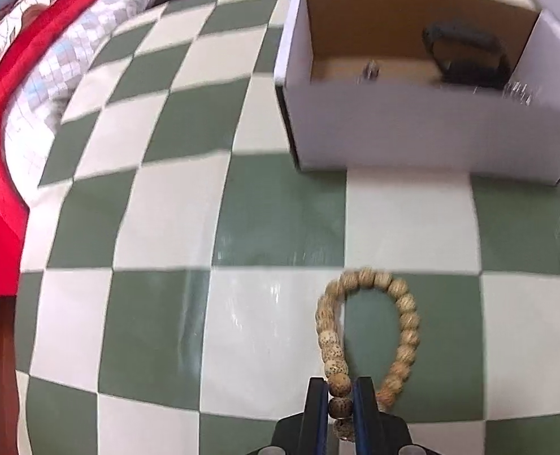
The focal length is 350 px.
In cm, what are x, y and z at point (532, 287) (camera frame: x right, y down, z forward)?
(13.9, 2.8, 15.3)

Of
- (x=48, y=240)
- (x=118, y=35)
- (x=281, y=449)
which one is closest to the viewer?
(x=281, y=449)

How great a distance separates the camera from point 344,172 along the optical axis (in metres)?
0.204

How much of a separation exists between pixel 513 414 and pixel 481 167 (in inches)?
5.68

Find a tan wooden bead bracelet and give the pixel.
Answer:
(406, 317)

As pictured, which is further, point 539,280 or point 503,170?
point 503,170

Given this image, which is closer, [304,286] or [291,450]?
[291,450]

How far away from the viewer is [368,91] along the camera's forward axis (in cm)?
14.8

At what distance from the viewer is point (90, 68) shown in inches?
13.46

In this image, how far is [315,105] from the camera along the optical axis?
0.160 meters

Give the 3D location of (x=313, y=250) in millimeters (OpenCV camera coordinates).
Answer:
(18, 12, 186)

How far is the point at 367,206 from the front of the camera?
0.191 m

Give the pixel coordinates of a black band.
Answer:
(468,55)

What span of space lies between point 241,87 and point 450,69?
0.501ft

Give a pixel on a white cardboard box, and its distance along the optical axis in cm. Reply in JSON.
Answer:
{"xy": [437, 134], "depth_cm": 16.5}

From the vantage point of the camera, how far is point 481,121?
0.150m

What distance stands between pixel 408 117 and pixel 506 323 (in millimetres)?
119

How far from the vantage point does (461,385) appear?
14.1cm

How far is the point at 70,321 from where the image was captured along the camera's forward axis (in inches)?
7.92

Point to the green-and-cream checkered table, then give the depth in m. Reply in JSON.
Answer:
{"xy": [166, 309], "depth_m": 0.189}

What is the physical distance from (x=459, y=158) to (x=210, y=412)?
0.647 feet
